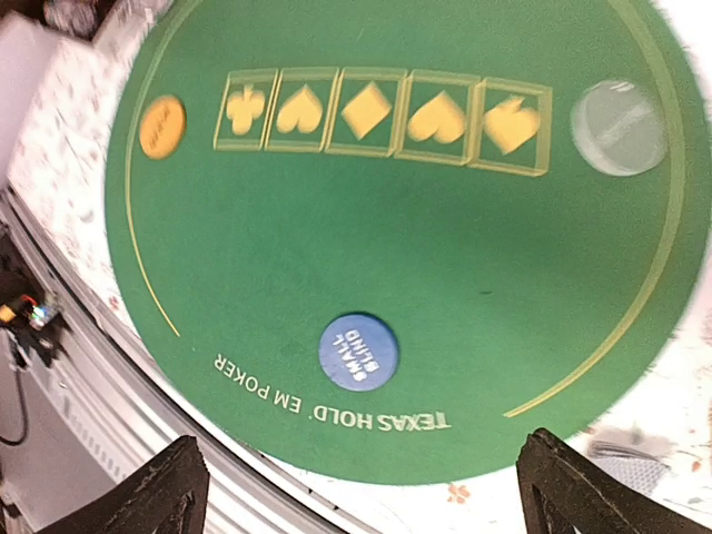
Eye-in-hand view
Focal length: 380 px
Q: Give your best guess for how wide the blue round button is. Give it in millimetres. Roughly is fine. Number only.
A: 49
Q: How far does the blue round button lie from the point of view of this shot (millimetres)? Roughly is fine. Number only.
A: 225
